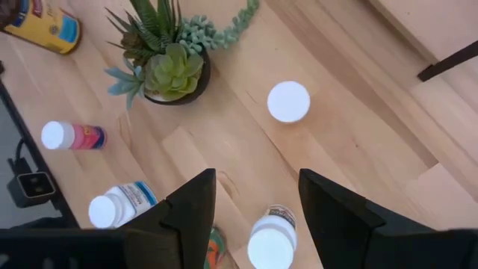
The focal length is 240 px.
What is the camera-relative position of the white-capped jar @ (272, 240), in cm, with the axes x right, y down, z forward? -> (3.3, 9.9, 23.0)
